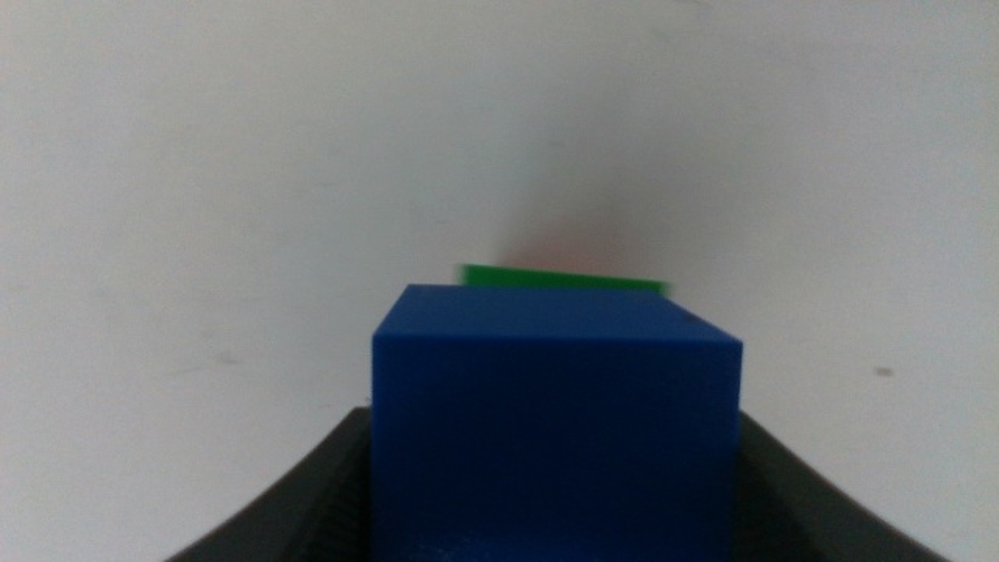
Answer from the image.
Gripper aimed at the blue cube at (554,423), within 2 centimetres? Yes.
